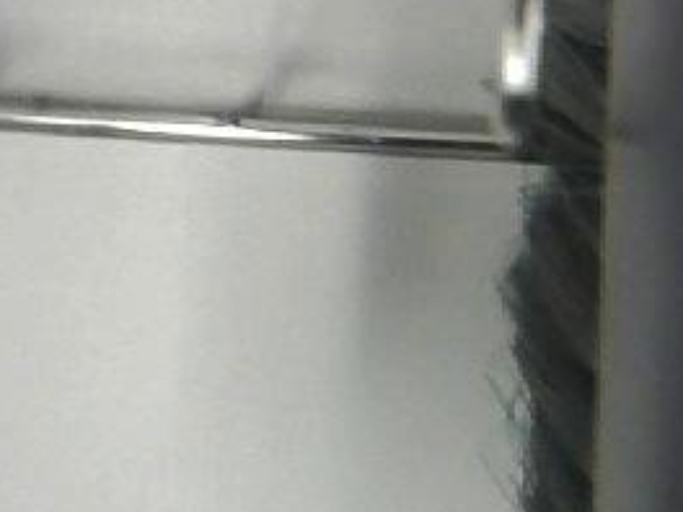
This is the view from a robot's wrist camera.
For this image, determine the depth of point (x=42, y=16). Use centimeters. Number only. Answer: 18.3
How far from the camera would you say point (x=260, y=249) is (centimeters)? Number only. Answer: 18.4
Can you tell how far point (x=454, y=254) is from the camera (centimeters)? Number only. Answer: 18.0
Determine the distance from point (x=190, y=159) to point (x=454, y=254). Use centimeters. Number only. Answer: 3.9
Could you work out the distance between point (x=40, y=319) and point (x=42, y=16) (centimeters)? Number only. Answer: 4.2
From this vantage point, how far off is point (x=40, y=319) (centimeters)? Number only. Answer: 19.1
